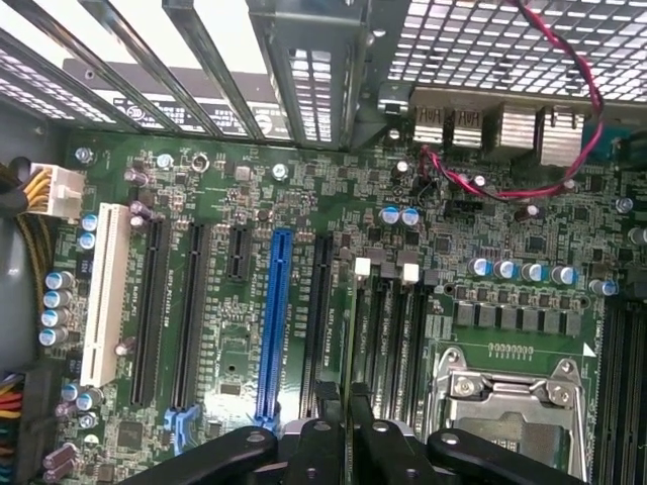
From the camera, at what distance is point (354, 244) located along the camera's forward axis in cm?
19.7

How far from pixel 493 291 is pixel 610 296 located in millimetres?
56

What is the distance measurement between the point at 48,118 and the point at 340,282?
0.16 m

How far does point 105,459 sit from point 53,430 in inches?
1.13

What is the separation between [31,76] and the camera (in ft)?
0.46

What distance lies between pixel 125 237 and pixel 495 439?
20.4 centimetres

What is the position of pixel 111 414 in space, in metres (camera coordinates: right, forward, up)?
(-0.105, 0.196, -0.083)

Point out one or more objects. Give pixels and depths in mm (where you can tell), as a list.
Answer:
- CPU socket [505, 405]: 185 mm
- ram [349, 345]

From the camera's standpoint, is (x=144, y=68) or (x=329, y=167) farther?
(x=329, y=167)

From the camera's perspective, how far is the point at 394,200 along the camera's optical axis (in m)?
0.20

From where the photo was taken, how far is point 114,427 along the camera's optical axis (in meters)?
0.20

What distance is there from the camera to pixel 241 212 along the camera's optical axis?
198 millimetres

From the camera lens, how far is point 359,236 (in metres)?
0.20

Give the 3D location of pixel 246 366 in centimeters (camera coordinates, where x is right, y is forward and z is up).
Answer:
(-3.8, 19.5, -5.9)

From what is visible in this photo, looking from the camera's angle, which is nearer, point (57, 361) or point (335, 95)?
point (335, 95)

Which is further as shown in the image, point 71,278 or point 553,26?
point 71,278

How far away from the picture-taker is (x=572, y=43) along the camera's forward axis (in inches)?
4.86

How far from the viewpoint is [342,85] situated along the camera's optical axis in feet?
0.41
